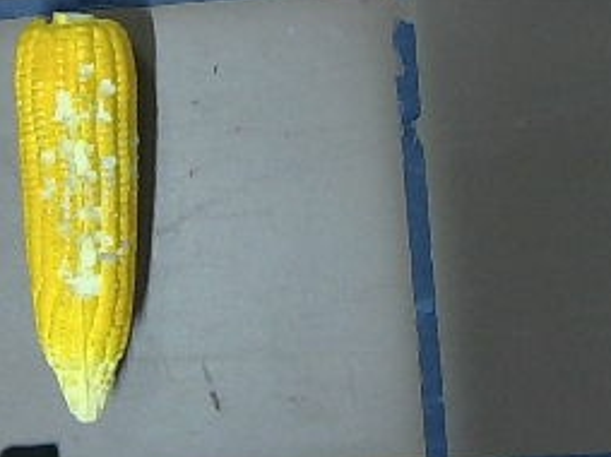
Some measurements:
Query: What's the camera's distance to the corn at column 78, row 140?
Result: It's roughly 0.461 metres from the lens.
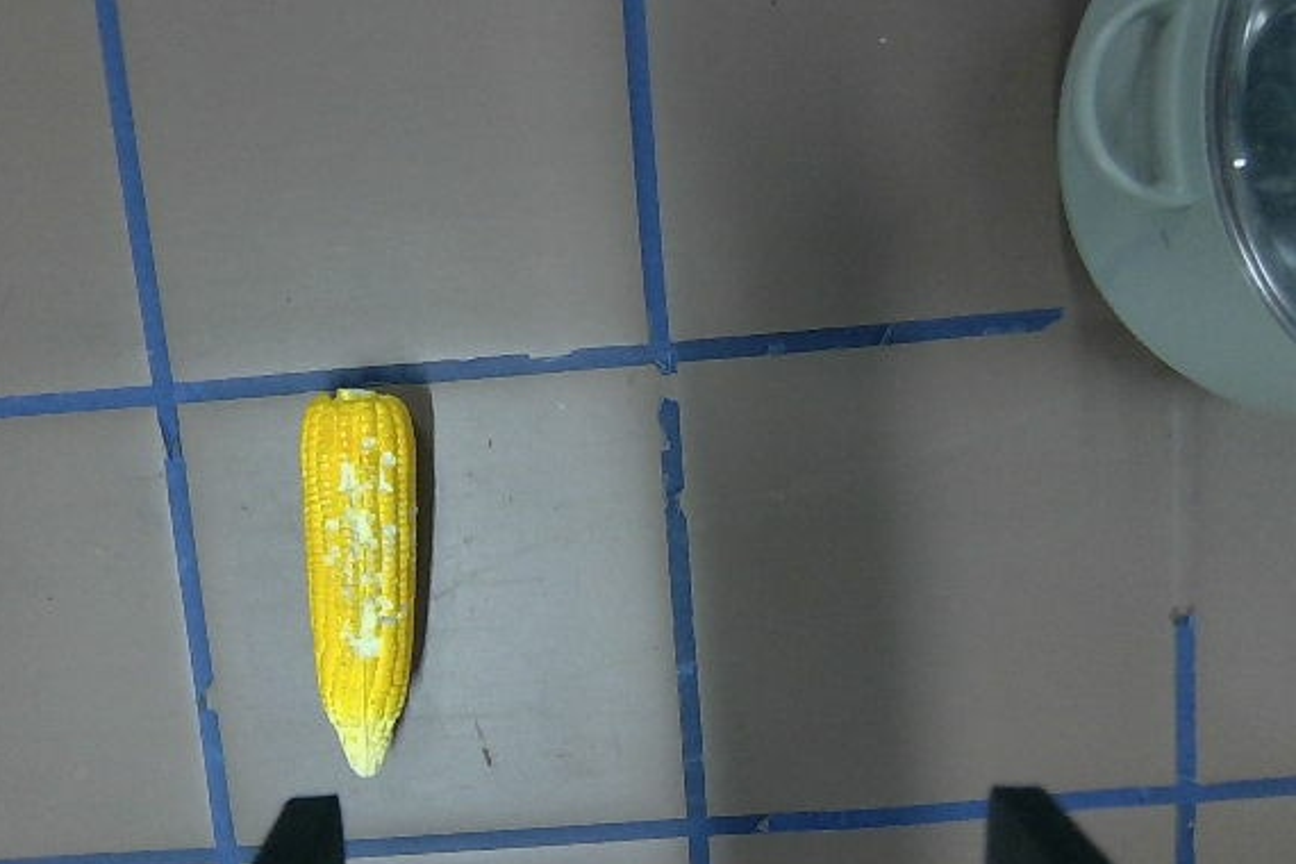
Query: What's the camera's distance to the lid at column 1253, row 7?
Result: It's roughly 0.340 metres from the lens.
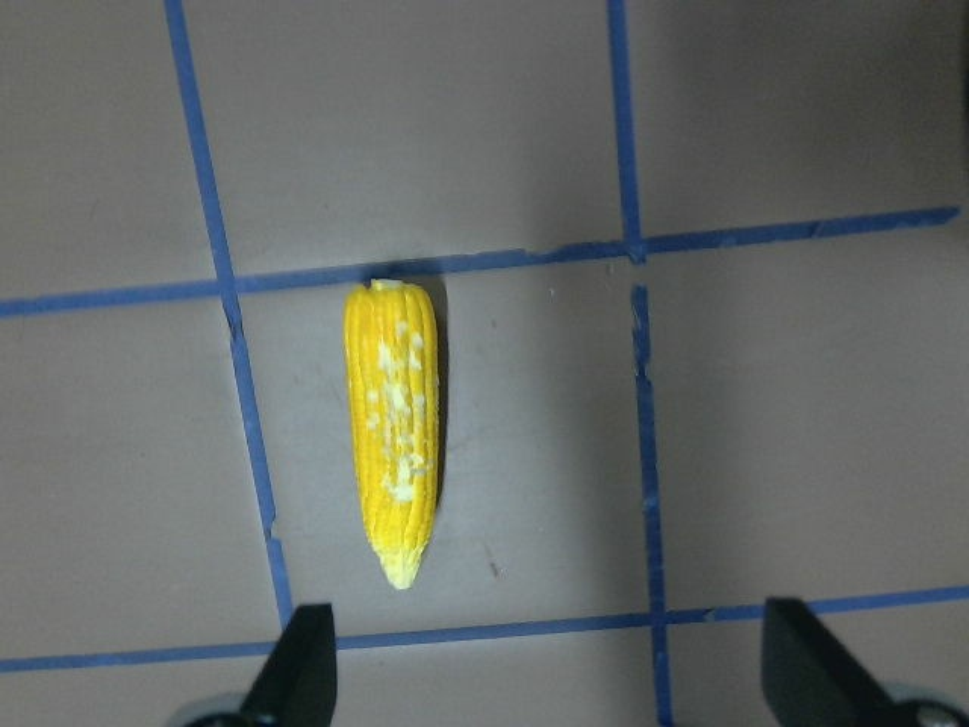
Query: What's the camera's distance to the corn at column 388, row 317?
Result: It's roughly 0.367 metres from the lens.
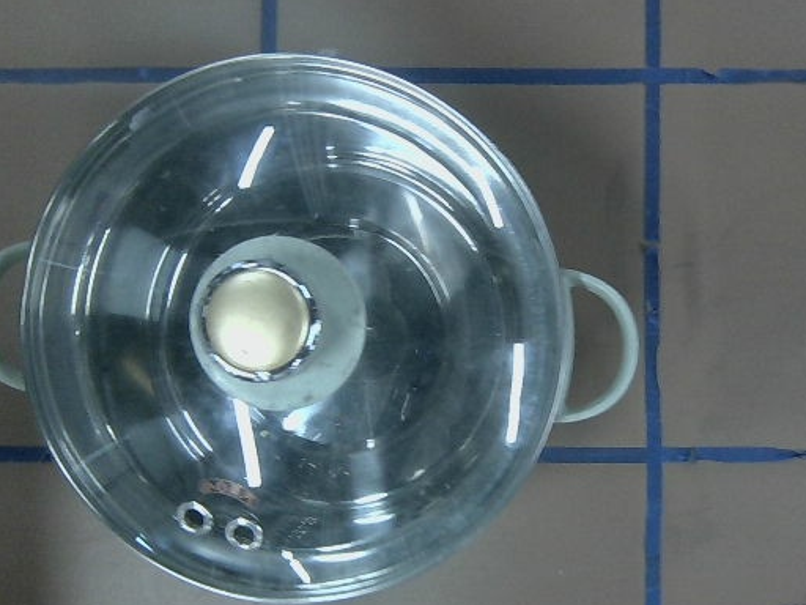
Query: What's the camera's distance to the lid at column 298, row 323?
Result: It's roughly 0.269 metres from the lens.
